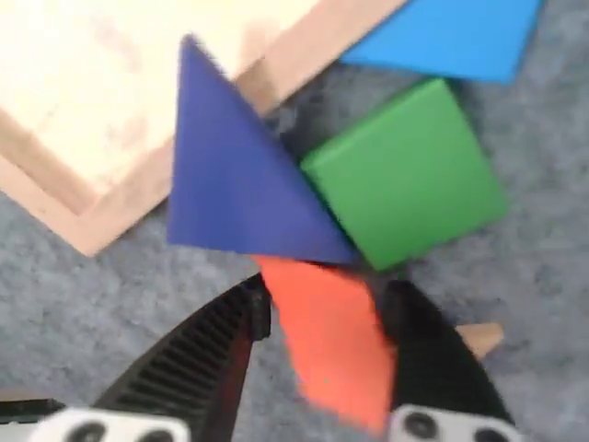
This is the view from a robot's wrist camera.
If the green square seen at column 404, row 174 and the dark blue triangle seen at column 234, row 184 were both pushed rightward across the camera's view, which of the green square seen at column 404, row 174 or the dark blue triangle seen at column 234, row 184 would be in the lead?
the green square
After spinning the image half a turn, is the tray seen at column 128, row 197 on the left-hand side?
no
Say the tray seen at column 128, row 197 is blown leftward. Does it drift toward the edge or the middle of the image?
the edge
If this photo were rotated a quarter turn clockwise, would the dark blue triangle seen at column 234, row 184 end up below or above the green square seen at column 404, row 174?
above
